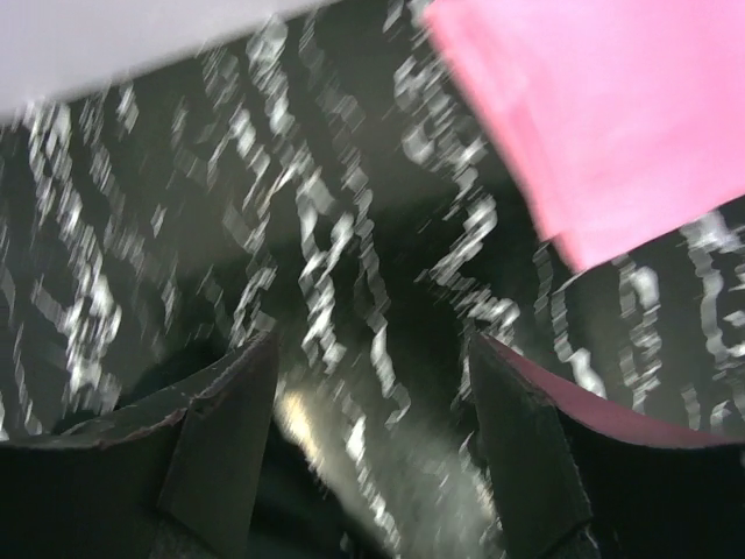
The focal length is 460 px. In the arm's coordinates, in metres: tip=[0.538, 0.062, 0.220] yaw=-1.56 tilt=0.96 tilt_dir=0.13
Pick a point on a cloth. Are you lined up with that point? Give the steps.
Cloth: at (609, 101)
Going straight down, the gripper lands at: (419, 329)
Gap right in the picture ~ 0.137 m
Gap up in the picture ~ 0.159 m
Picture right, in the arm's axes = (cos(yaw), sin(yaw)) = (cos(-1.56), sin(-1.56)) = (0.011, -1.000)
Picture up, in the arm's axes = (-sin(yaw), cos(yaw)) = (1.000, 0.011)
Move = gap right * picture right + gap up * picture up = 0.137 * (0.011, -1.000) + 0.159 * (1.000, 0.011) = (0.161, -0.135) m
Goal = tip + move = (0.538, 0.062) + (0.161, -0.135) = (0.699, -0.073) m
Length of the move = sqrt(0.161**2 + (-0.135)**2) = 0.210 m
Lined up (within 0.02 m)? 0.210 >= 0.02, so no
